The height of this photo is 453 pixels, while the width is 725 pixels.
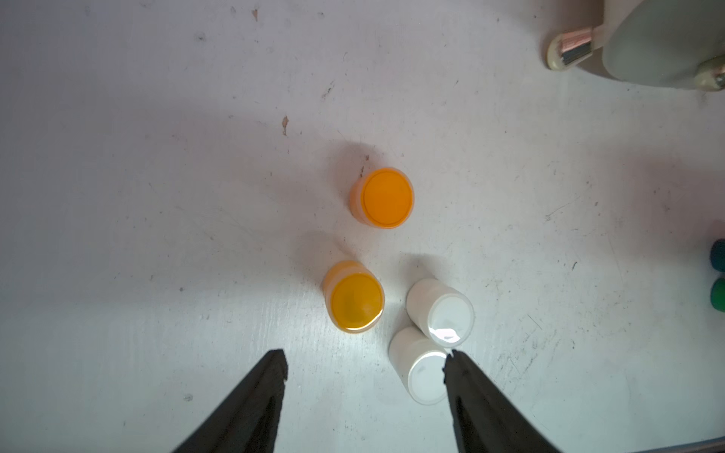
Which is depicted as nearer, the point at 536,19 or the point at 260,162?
the point at 260,162

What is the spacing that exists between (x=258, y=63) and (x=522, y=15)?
0.202 metres

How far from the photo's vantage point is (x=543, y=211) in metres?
0.210

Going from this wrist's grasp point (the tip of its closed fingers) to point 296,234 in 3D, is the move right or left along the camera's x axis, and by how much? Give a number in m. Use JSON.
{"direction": "left", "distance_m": 0.044}

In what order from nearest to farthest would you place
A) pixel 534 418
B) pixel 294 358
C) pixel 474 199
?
pixel 294 358, pixel 474 199, pixel 534 418

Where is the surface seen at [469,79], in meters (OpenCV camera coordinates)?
(0.078, -0.100, 0.189)

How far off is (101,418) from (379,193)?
19.6 cm

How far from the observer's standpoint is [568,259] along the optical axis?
0.218 m

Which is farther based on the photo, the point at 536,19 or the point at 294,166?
the point at 536,19

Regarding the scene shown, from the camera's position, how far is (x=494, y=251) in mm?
200

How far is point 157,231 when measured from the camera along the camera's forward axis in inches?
5.72

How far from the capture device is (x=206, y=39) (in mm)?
148

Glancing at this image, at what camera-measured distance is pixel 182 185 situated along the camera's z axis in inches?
5.80

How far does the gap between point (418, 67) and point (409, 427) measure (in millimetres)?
246

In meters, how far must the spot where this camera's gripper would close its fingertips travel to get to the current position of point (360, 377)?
0.098

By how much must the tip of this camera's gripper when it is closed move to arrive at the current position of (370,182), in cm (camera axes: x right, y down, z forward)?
(0.3, -7.1, 4.5)

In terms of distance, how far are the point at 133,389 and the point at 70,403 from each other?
0.097 ft

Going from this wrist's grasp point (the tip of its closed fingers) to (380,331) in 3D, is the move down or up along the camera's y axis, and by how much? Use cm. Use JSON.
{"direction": "down", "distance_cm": 2.2}

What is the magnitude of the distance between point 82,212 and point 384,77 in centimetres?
19.1

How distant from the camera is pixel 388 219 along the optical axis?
0.144 m

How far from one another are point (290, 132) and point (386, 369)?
16.7 centimetres

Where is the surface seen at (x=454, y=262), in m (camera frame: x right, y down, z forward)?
(0.068, 0.029, 0.192)

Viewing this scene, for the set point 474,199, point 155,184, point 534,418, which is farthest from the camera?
point 534,418

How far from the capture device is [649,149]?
23.7 cm

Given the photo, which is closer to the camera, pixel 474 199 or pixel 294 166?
pixel 294 166

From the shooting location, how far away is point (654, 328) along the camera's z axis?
0.248m

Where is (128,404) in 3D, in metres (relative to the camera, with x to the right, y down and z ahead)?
(-0.135, 0.098, 0.145)
